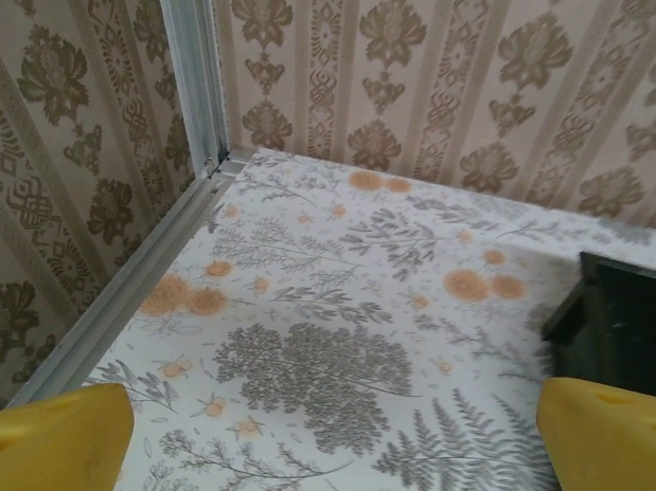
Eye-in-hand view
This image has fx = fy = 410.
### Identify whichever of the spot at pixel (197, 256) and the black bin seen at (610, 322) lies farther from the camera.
the spot at pixel (197, 256)

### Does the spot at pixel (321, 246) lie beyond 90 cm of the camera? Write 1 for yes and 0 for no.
0

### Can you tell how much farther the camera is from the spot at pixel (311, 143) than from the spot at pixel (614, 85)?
13.7 cm

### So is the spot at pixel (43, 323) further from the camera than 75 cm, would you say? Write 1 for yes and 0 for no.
0

